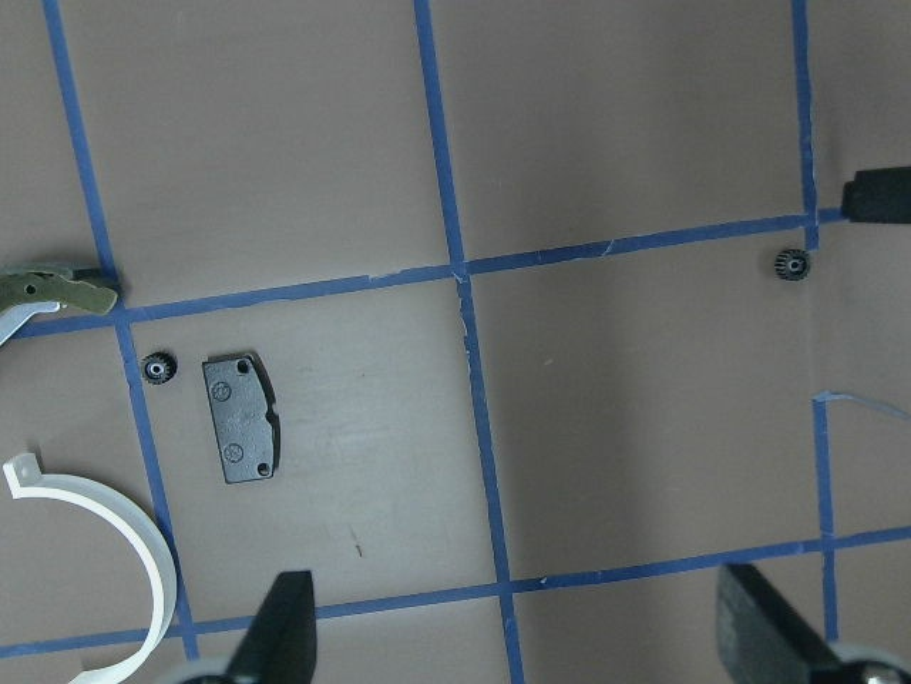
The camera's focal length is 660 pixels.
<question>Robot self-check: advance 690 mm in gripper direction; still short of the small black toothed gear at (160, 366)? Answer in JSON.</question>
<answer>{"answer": false}</answer>
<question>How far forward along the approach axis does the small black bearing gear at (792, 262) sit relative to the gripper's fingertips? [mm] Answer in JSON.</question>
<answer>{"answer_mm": 294}</answer>
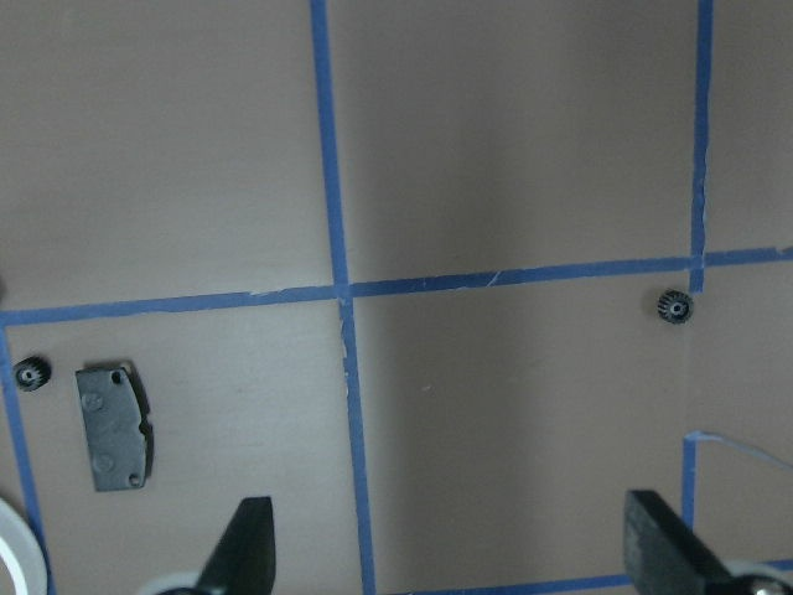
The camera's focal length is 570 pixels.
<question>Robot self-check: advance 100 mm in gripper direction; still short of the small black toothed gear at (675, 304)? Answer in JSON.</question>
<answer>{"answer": true}</answer>
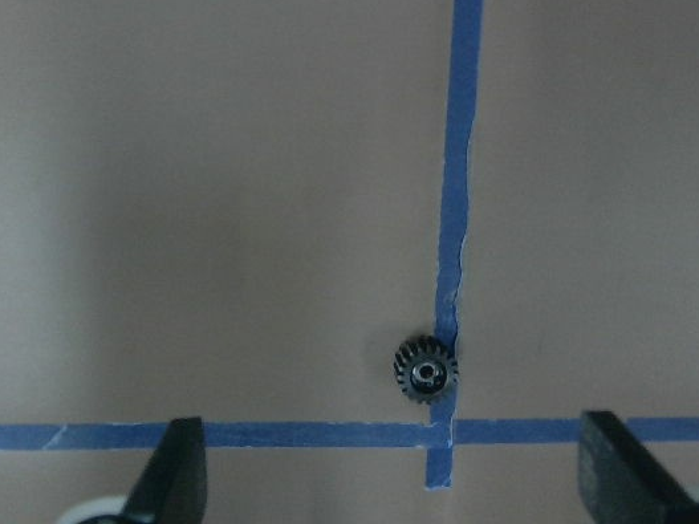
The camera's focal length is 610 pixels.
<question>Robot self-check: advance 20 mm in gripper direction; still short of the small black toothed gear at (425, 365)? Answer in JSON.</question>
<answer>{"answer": true}</answer>
